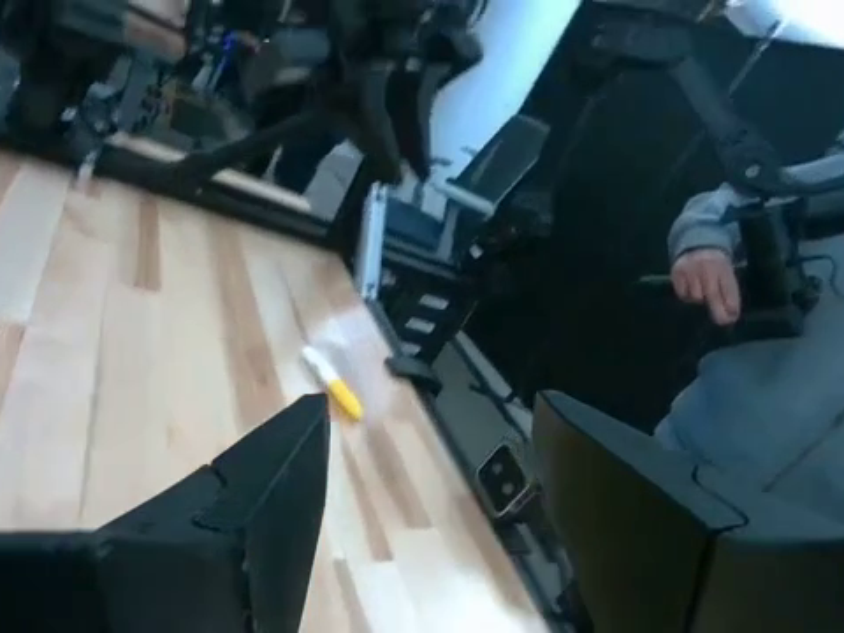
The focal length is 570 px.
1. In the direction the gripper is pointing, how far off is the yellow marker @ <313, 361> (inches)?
13.9in.
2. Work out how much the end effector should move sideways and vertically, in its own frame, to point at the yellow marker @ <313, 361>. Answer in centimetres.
Left: 7.3cm; down: 14.3cm.
